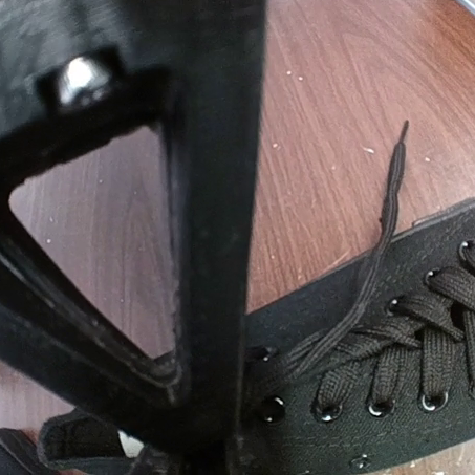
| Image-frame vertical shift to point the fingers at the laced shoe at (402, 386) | Up. |
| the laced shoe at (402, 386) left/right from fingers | 2 in to the right. |
